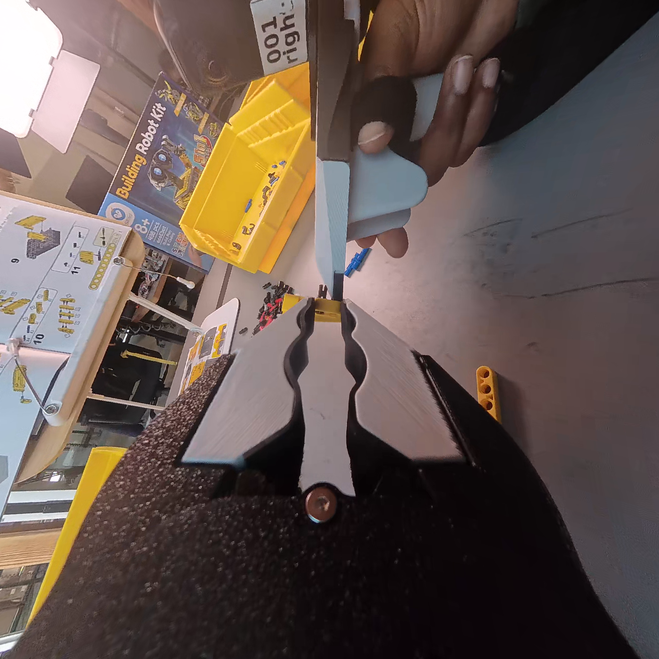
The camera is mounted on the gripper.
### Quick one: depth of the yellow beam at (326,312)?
The scene depth at the yellow beam at (326,312) is 15.0 centimeters.

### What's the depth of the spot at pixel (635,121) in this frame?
In this image, the depth of the spot at pixel (635,121) is roughly 13.7 centimeters.

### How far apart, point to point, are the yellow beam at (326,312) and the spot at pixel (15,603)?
The vector from the yellow beam at (326,312) to the spot at pixel (15,603) has a length of 603.4 centimeters.

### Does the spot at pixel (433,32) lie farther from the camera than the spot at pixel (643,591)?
Yes.

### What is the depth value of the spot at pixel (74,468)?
Looking through the camera, the spot at pixel (74,468) is about 345.5 centimeters away.

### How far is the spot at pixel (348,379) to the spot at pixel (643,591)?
From the spot at pixel (348,379) to the spot at pixel (643,591) it is 16.5 centimeters.

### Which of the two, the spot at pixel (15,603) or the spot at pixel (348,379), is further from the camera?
As for the spot at pixel (15,603) and the spot at pixel (348,379), the farther away is the spot at pixel (15,603).

